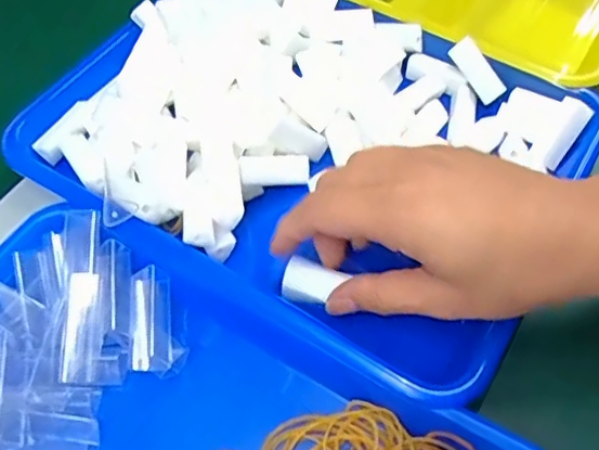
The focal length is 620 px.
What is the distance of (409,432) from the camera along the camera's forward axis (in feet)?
1.02

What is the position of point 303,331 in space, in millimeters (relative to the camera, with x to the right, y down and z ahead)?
(2, 55, 321)

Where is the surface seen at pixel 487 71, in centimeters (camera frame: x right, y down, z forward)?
(12.9, -10.5, 41.4)

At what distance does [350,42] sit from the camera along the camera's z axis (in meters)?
0.44

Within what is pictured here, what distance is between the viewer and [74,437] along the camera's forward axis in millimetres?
320

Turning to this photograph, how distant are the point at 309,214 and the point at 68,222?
0.470ft

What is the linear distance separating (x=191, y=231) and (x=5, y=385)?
0.12 m

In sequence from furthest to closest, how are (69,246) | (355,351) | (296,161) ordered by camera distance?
(296,161)
(69,246)
(355,351)

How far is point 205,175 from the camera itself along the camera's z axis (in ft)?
1.21

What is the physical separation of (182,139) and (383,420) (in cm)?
20.2

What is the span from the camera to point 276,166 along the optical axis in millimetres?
391

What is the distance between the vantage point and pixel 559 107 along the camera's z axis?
0.40 m

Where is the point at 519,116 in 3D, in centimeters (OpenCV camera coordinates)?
(14.7, -7.3, 40.4)

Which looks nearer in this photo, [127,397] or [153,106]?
[127,397]

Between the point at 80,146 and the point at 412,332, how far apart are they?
0.779 feet

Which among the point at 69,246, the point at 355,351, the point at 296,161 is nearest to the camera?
the point at 355,351

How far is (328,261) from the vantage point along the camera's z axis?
1.171 feet

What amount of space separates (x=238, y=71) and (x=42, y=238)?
0.16m

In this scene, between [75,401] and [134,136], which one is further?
[134,136]

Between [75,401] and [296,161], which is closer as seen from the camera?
[75,401]

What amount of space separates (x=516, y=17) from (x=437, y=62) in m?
0.24

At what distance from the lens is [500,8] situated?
61.2 cm

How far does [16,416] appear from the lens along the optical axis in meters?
0.32
